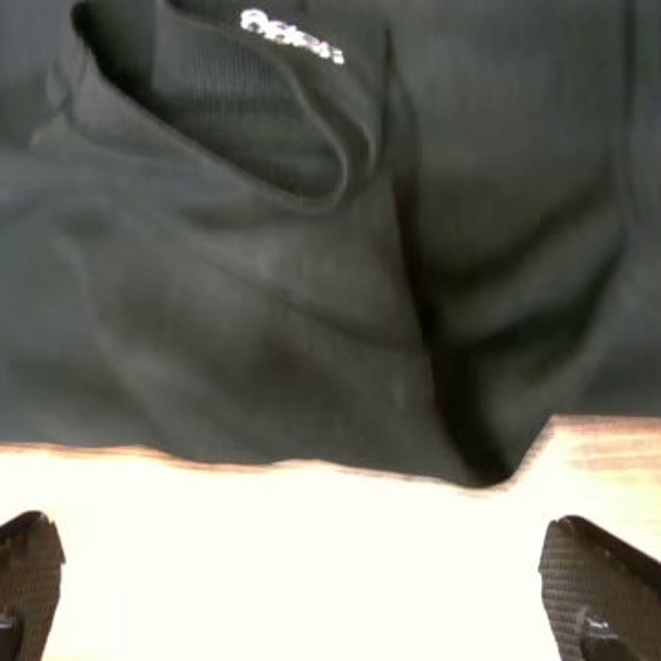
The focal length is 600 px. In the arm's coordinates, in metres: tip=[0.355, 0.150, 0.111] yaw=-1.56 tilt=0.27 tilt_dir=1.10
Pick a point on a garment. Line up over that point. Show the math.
Garment: pixel (268, 276)
Where the gripper would land: (377, 344)
Offset right in the image ≈ -0.037 m
Offset up in the image ≈ 0.019 m
Image right, in the arm's axes = (cos(yaw), sin(yaw)) = (cos(-1.56), sin(-1.56)) = (0.011, -1.000)
Image up, in the arm's axes = (-sin(yaw), cos(yaw)) = (1.000, 0.011)
Move = offset right × image right + offset up × image up = -0.037 × (0.011, -1.000) + 0.019 × (1.000, 0.011) = (0.019, 0.037) m
Goal = tip + move = (0.355, 0.150) + (0.019, 0.037) = (0.374, 0.187) m
Distance to move = √(0.019² + 0.037²) = 0.042 m
Lined up to begin with (within 0.02 m)? 0.042 ≥ 0.02, so no
